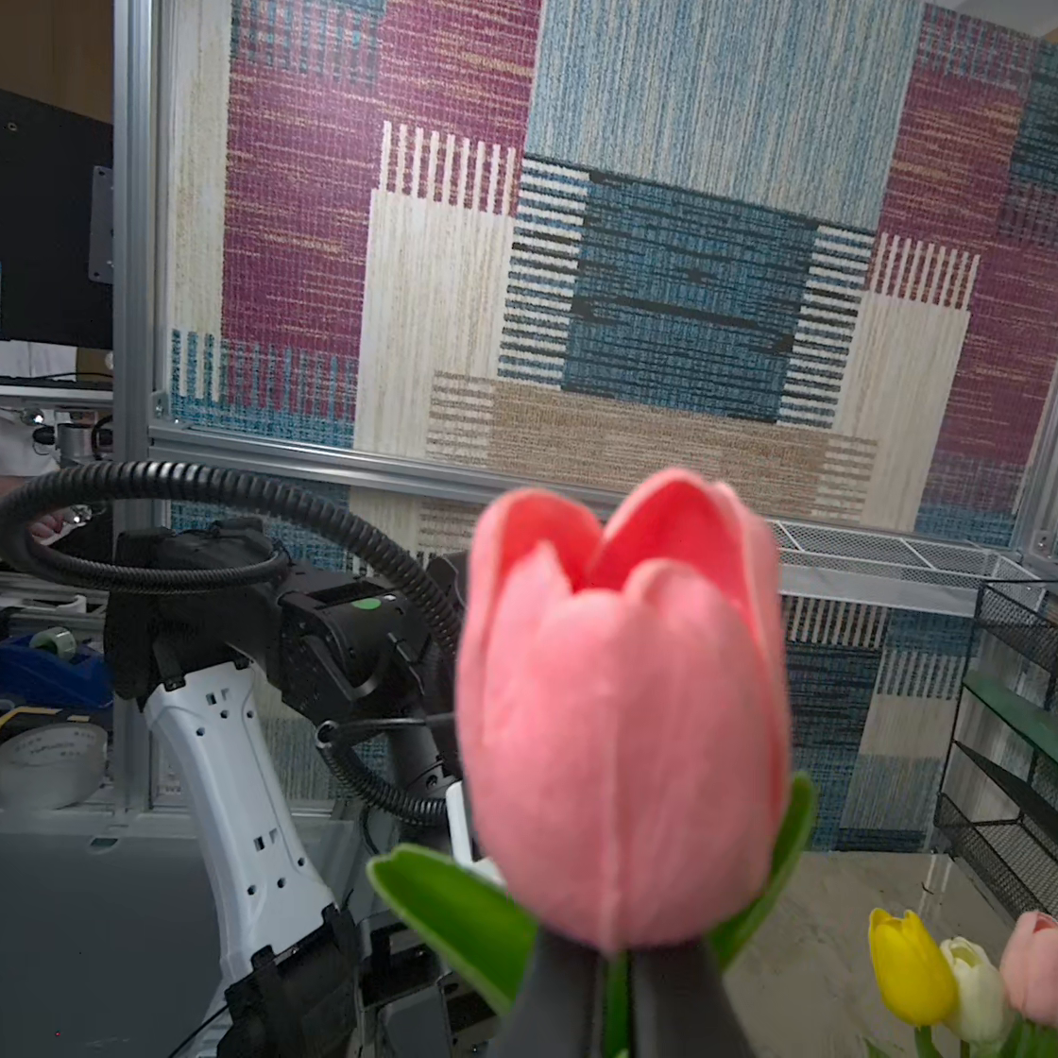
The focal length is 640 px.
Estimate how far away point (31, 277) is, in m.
0.667
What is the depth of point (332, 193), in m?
0.624
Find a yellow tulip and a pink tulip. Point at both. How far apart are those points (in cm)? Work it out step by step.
Yellow tulip: at (915, 981), depth ≈ 30.0 cm
Pink tulip: at (1041, 973), depth ≈ 7.2 cm
Offset across the image ≈ 19.1 cm
Depth offset = 30.0 − 7.2 = 22.8 cm
Distance = √(offset across the image² + depth offset²) = √(19.1² + 22.8²) = 29.7 cm
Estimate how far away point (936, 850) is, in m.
0.914
